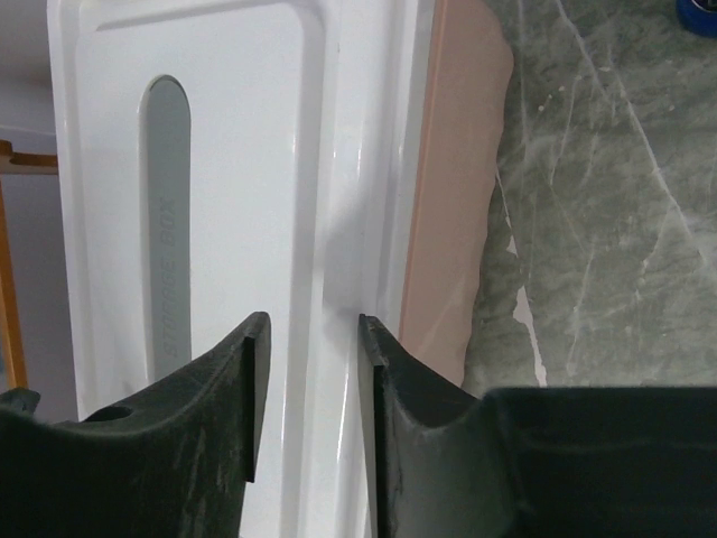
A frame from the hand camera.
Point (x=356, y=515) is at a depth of 18 centimeters.
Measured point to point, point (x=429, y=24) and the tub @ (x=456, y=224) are 10 centimeters apart.
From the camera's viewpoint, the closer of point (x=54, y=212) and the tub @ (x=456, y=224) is the tub @ (x=456, y=224).
